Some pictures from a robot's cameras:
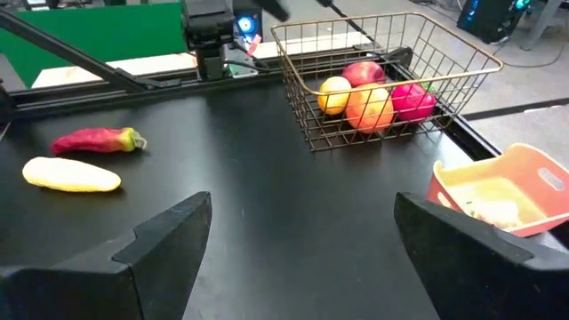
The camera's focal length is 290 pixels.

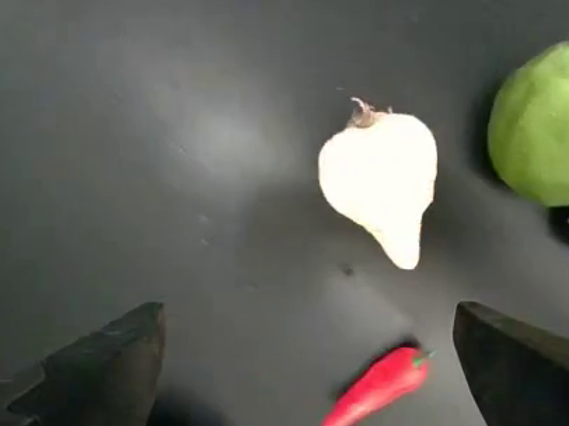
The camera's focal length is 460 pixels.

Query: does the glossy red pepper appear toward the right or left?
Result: right
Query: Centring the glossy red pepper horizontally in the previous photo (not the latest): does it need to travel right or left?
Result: right
